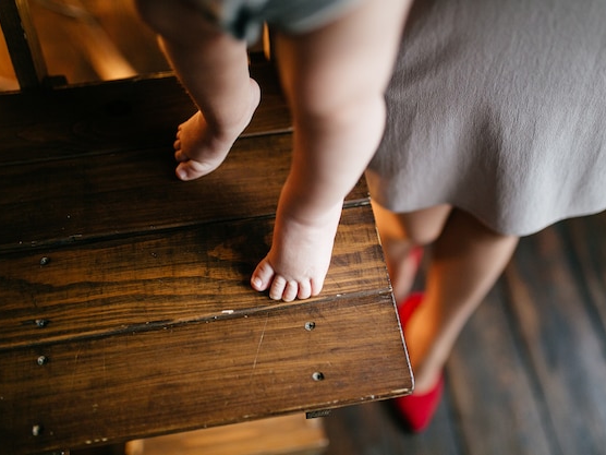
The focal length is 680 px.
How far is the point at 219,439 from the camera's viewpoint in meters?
1.03

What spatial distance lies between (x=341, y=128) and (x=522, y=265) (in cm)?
88

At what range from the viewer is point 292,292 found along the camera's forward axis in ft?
2.23

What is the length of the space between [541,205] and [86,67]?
3.23 ft

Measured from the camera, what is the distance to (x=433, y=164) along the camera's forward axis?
0.74m

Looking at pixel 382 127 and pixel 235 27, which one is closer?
pixel 235 27

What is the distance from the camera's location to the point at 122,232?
716 mm

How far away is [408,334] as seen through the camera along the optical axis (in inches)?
45.6

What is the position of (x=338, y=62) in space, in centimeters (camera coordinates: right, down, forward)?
(2, -11, 45)

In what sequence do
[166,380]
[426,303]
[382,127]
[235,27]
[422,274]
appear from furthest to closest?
[422,274], [426,303], [166,380], [382,127], [235,27]

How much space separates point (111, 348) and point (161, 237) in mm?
126

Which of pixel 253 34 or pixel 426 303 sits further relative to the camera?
pixel 426 303

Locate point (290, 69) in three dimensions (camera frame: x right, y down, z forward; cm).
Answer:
(-1, -11, 47)

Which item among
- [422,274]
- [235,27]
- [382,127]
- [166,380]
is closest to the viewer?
[235,27]

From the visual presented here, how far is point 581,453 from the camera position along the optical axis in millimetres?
1123

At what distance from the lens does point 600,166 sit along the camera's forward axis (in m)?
0.71

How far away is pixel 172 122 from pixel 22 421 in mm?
356

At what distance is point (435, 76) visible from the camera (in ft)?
2.19

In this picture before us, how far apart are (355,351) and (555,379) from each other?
2.17 ft

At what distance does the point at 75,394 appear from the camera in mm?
639

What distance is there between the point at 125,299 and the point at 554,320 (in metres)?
0.85

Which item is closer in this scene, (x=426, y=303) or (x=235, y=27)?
(x=235, y=27)

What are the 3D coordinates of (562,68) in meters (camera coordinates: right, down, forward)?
(0.24, -0.15, 0.63)
